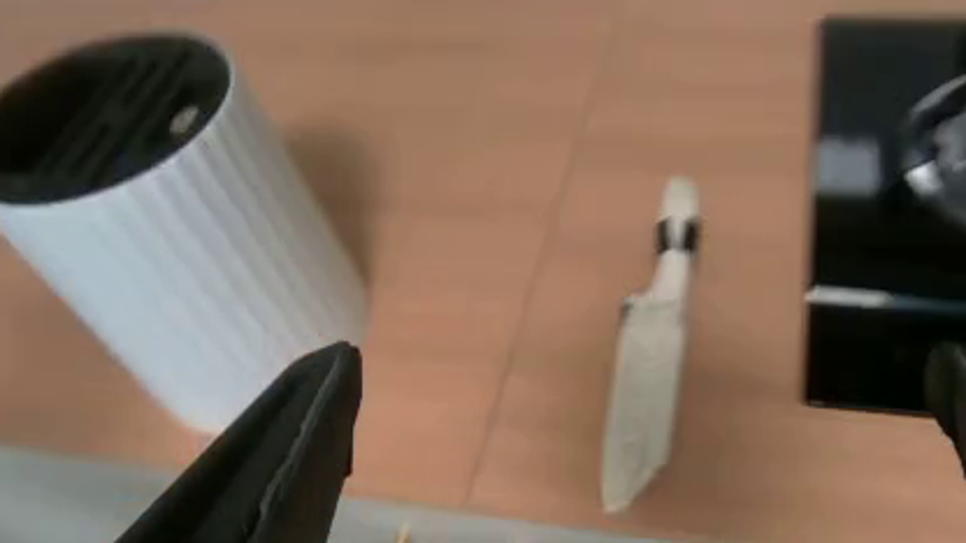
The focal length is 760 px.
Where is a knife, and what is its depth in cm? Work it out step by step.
Pixel: (644, 360)
Opposite edges: (618, 340), (683, 350)
Size in the image = √((683 - 618)² + (350 - 340)²) = 66 px
True size ≈ 3.8 cm
Distance = focal length · true size / size in the image = 760 · 3.8 / 66 = 43.8 cm
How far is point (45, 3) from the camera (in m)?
0.753
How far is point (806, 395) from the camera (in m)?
0.437
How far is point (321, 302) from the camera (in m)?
0.475
